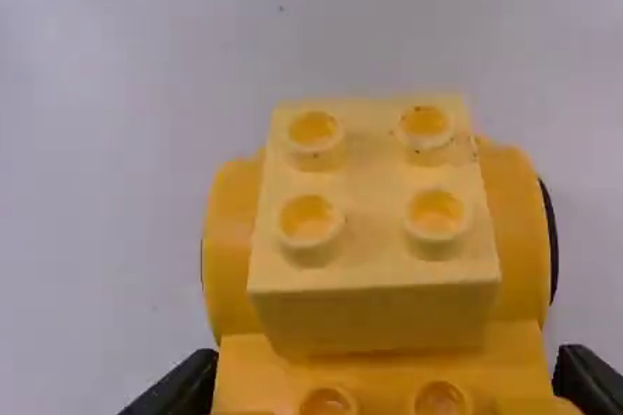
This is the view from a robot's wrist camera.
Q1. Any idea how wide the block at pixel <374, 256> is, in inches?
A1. 1.2 inches.

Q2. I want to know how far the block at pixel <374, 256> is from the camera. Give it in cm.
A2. 7.0 centimetres.

